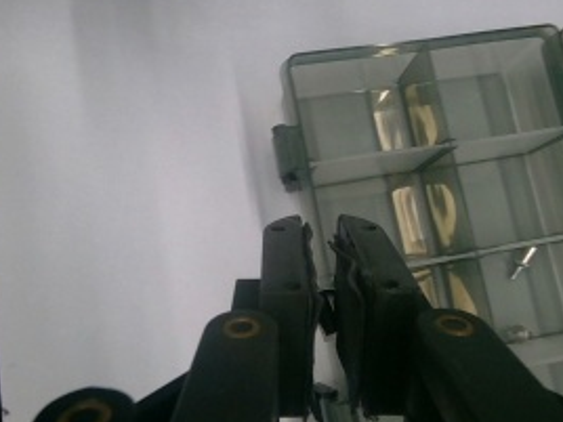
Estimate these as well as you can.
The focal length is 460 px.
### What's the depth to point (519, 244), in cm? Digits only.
22.1

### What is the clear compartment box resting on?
The clear compartment box is on a plain white surface.

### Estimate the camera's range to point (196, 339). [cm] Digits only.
21.3

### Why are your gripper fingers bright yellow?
They aren't yellow; they're black.

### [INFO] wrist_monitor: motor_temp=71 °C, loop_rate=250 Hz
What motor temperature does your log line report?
The log line reports a motor temperature of 71 °C.

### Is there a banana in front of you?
No, there's no banana in view.

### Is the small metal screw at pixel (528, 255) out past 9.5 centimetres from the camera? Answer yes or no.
yes

